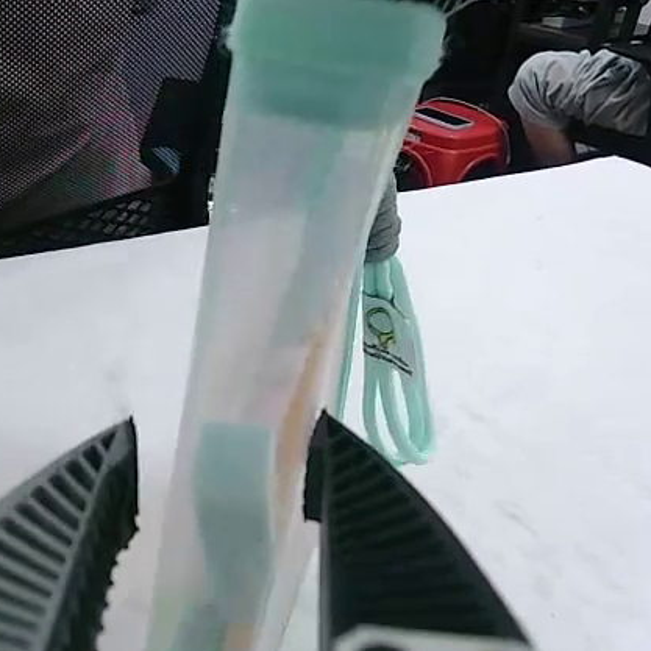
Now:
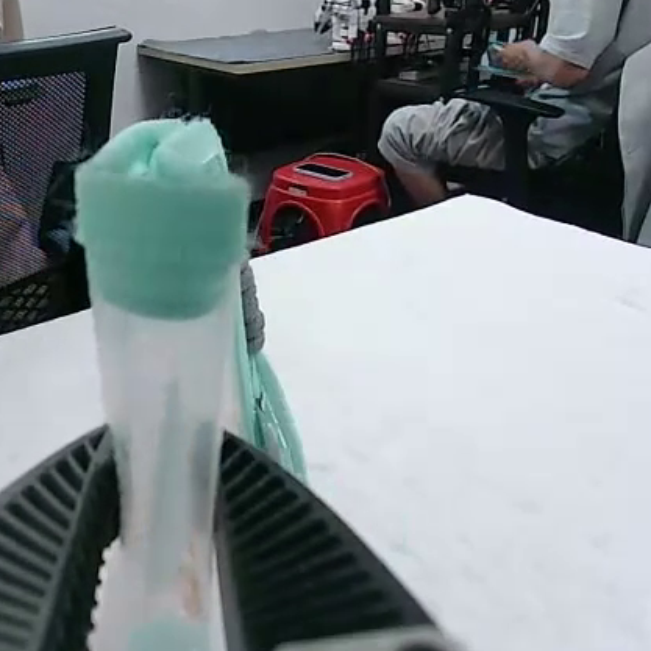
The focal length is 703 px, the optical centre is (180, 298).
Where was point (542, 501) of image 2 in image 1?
out of view
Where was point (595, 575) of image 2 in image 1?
out of view
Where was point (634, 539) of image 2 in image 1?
out of view
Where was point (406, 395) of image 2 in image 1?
[528, 365]
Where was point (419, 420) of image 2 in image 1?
[540, 393]
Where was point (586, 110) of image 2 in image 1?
out of view
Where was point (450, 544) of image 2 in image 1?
[564, 524]
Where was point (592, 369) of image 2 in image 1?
out of view
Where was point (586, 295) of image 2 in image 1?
out of view
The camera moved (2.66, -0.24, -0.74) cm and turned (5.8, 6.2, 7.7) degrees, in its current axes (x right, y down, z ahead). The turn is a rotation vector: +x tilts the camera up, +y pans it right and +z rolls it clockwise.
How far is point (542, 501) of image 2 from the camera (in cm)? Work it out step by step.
Match in image 1: out of view, so can't triangulate
Depth by eye ≈ 36.9 cm
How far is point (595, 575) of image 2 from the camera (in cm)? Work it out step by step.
Match in image 1: out of view, so can't triangulate
Depth by eye ≈ 32.2 cm
